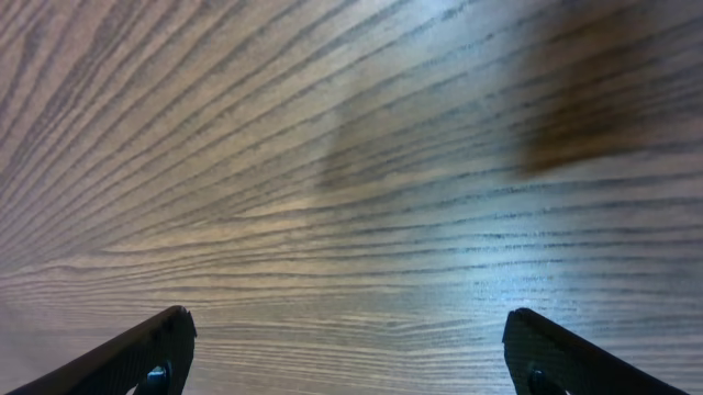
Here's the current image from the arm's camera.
- From the camera's point of view, how much farther is the spot at (95, 275) than the spot at (237, 213) (centimetres)? Digits only.
= 9.3
- Find the distance between the spot at (93, 182) and the camera. Answer in centimetres. Digits only.
= 21.3
- The spot at (237, 213) to the spot at (397, 171), how far (centimetres)? Digits only.
= 8.7
- Depth-wise, how much farther is the spot at (253, 273) than the spot at (397, 171) (centimetres)? Digits only.
= 6.1
- Which has more distance from the camera: the spot at (305, 339) or the spot at (322, 142)?
= spot at (305, 339)
- I'd like to know the distance between the spot at (95, 275) and the spot at (322, 142). Answer in centimetres. Digits only.
= 24.0
